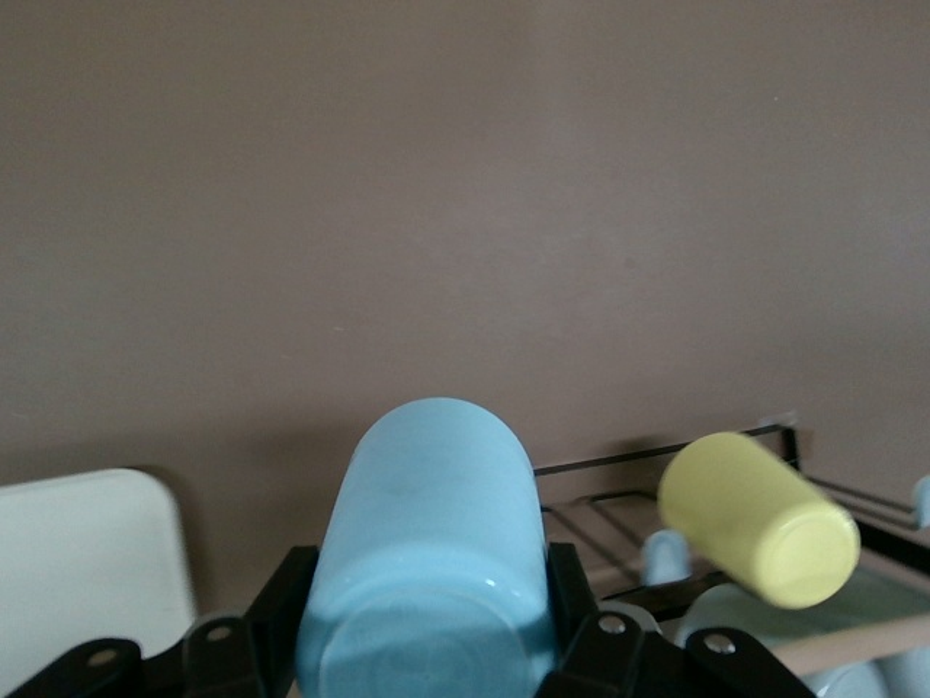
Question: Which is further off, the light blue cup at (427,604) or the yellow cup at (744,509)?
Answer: The yellow cup

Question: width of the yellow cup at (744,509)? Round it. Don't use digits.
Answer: Six centimetres

